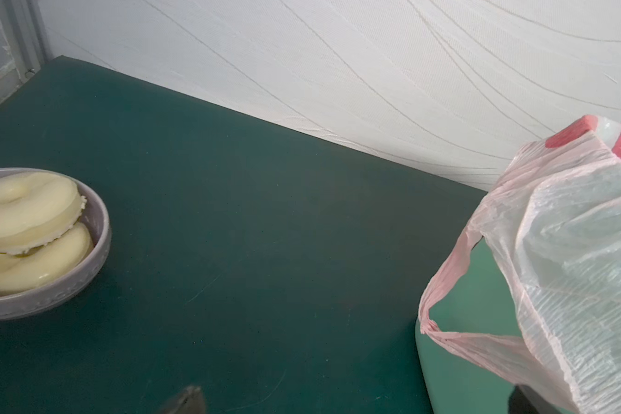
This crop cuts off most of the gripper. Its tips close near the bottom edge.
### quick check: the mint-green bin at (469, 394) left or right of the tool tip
Right.

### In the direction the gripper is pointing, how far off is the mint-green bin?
0.115 meters.

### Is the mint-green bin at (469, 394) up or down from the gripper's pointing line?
Down.

